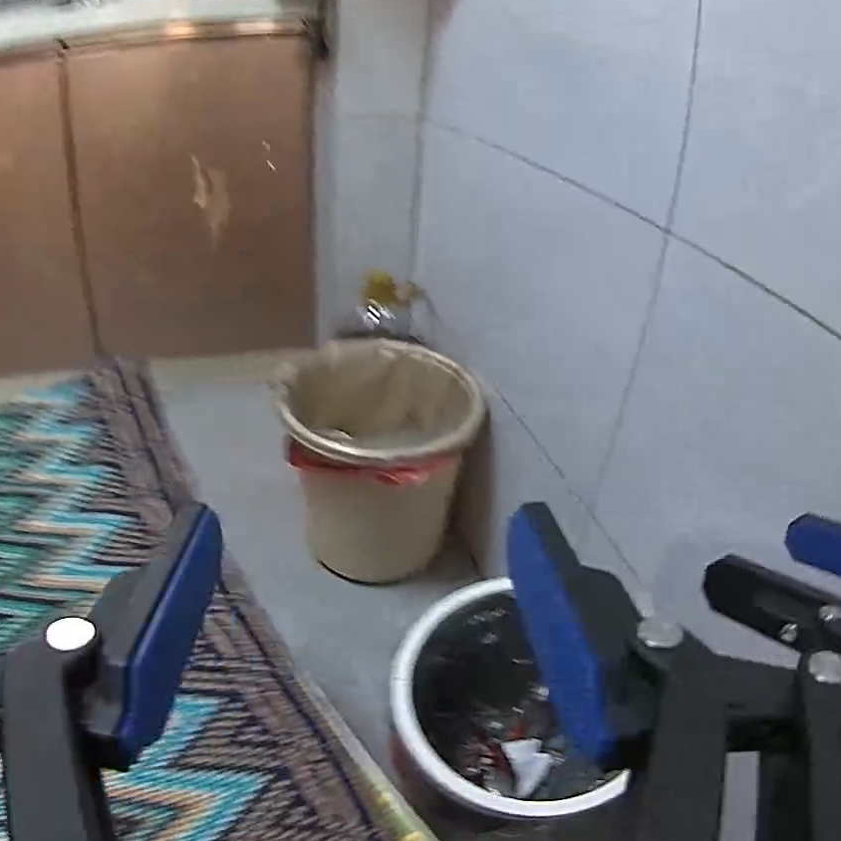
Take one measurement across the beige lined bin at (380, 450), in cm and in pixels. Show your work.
Physical span ≈ 36.3 cm
Edge pixels: (369, 339), (412, 577)
Apparent span = √((412 − 369)² + (577 − 339)²) = 242 px
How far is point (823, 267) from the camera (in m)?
0.297
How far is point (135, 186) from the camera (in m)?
1.049
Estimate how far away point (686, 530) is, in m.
0.445
